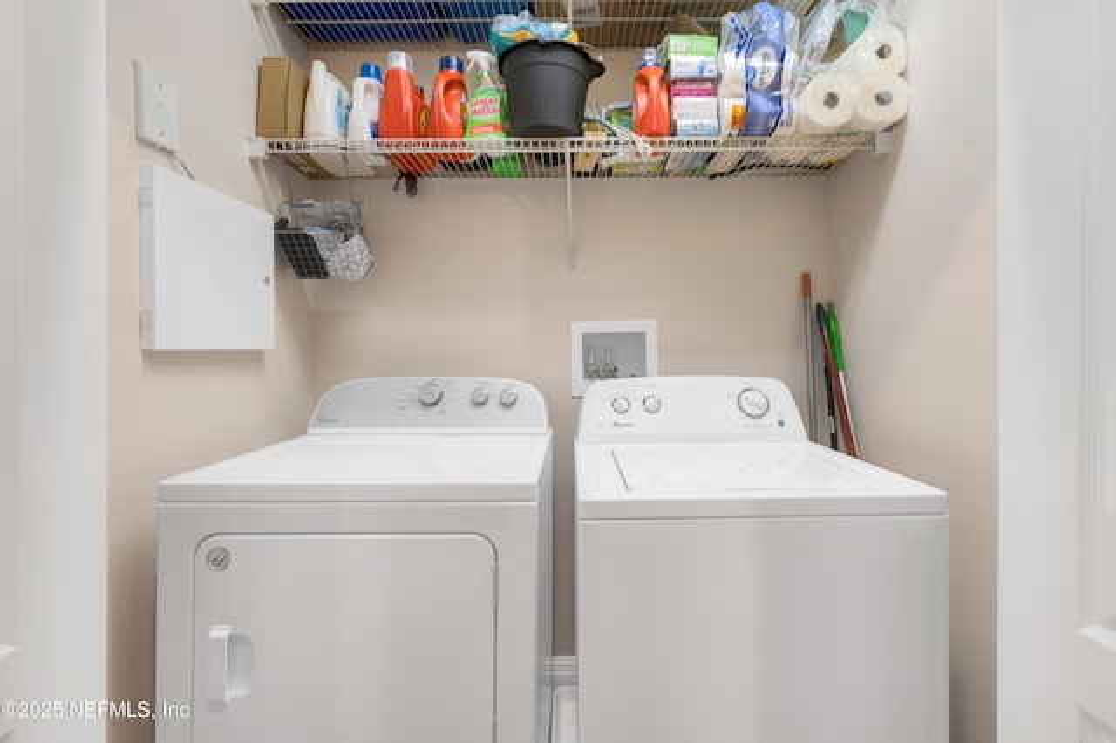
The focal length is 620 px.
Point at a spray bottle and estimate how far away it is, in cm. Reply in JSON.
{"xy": [489, 112], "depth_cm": 134.8}
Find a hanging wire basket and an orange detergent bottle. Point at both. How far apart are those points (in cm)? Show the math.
Hanging wire basket: at (325, 239), depth ≈ 146.4 cm
Orange detergent bottle: at (403, 112), depth ≈ 135.5 cm
Offset across the image ≈ 33.0 cm
Depth offset = 146.4 − 135.5 = 10.9 cm
Distance = √(offset across the image² + depth offset²) = √(33.0² + 10.9²) = 34.8 cm
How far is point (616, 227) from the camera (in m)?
1.643
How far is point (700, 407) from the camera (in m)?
1.396
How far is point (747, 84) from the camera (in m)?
1.297
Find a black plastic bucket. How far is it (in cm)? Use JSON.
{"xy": [548, 88], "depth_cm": 126.3}
